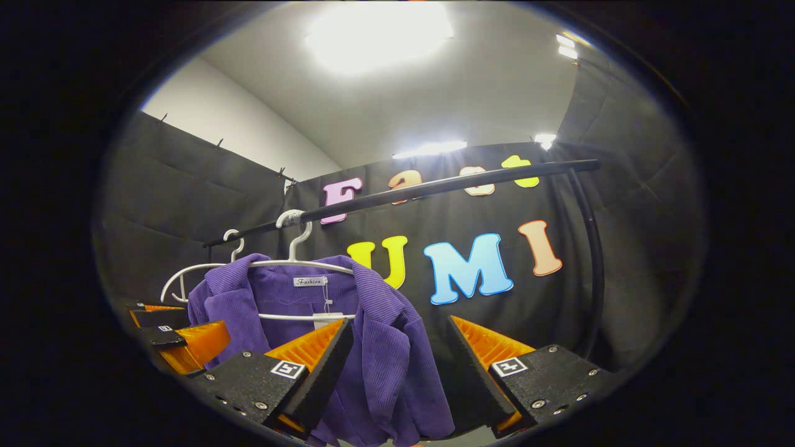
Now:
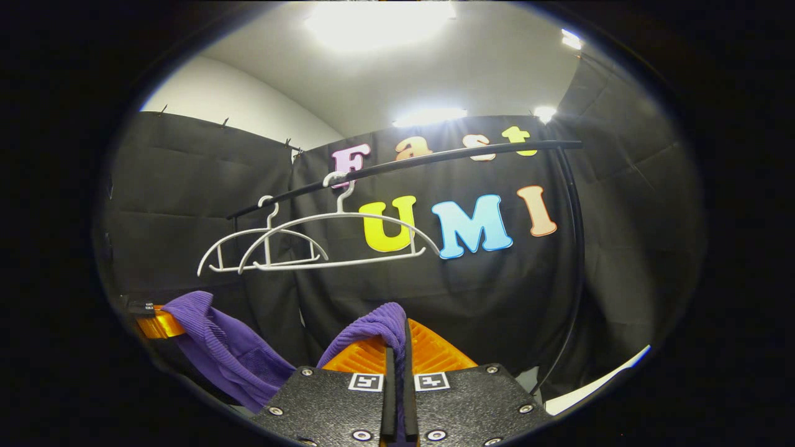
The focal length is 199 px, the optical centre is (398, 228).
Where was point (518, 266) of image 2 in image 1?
[518, 309]
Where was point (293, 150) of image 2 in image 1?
[286, 180]
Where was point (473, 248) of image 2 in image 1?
[469, 293]
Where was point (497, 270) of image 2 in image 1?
[495, 315]
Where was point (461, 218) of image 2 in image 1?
[455, 260]
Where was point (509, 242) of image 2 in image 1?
[509, 284]
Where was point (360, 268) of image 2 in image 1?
hidden
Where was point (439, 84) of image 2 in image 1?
[438, 115]
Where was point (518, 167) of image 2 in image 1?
[519, 202]
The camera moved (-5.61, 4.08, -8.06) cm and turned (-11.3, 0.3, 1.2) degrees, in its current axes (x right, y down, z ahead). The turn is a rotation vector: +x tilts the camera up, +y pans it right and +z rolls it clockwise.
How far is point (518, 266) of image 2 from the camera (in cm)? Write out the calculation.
Match in image 1: (518, 309)
Lens distortion: too large to triangulate
Depth ≈ 79.2 cm
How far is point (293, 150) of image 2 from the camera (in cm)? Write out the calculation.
Match in image 1: (286, 180)
Lens distortion: too large to triangulate
Depth ≈ 135.8 cm
